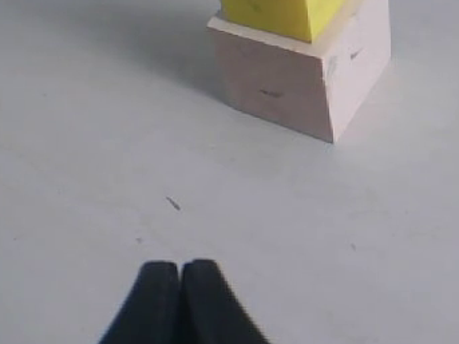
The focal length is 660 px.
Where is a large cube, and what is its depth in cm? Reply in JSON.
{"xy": [301, 72], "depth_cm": 37.4}
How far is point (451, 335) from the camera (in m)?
0.327
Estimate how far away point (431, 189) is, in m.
0.378
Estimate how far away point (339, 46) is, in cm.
36.7
